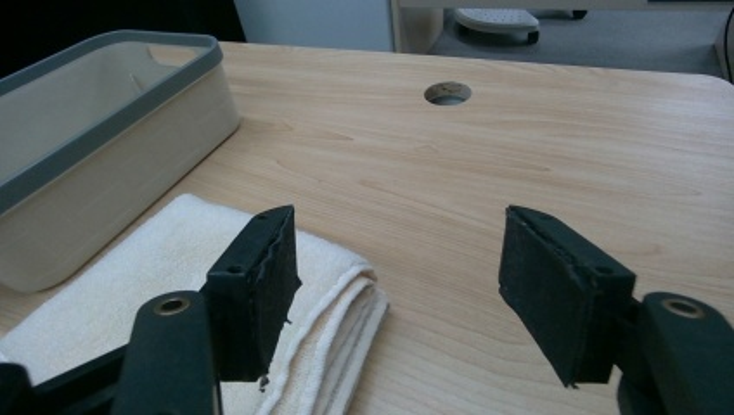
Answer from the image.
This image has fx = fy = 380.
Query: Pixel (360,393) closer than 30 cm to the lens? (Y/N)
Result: Y
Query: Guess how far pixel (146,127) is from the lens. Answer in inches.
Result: 12.0 in
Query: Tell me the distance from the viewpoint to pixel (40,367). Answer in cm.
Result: 17.3 cm
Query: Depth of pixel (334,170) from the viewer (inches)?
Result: 13.1 in
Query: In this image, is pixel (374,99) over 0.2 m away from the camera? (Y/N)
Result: Y
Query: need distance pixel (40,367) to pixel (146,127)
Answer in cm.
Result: 19.3 cm
